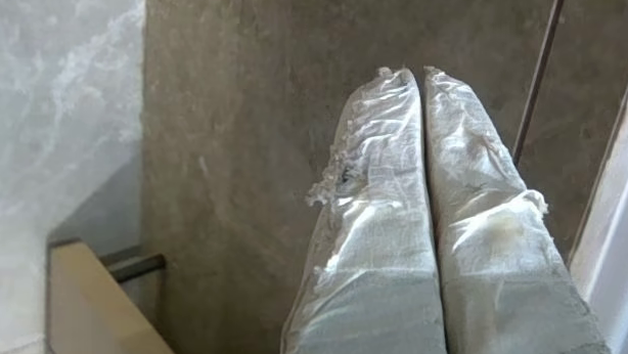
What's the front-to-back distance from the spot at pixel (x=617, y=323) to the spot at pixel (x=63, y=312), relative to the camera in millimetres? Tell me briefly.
Just about 397 mm.
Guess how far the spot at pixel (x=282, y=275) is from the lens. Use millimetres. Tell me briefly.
698 mm or so.
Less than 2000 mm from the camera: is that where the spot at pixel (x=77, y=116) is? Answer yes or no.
Yes
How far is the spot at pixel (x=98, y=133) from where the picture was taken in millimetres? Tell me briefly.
Approximately 829 mm.
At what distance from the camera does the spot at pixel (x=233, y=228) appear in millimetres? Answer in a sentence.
I'd estimate 753 mm.
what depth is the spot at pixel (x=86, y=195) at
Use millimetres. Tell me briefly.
Somewhere near 860 mm.
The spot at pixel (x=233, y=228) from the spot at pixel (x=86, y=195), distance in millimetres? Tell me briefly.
Just about 227 mm.
